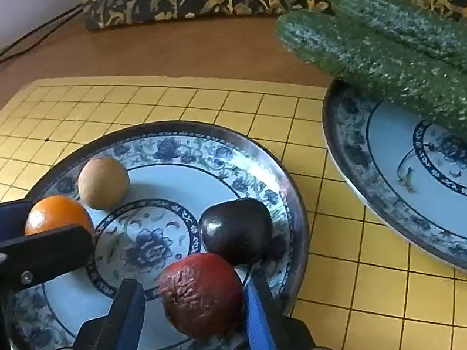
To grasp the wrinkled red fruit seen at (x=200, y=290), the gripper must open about 3 cm.
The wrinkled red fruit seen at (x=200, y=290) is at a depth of 11 cm.
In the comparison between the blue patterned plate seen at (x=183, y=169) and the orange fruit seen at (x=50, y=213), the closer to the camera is the orange fruit.
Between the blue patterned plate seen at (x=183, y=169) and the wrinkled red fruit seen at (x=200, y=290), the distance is 9 cm.
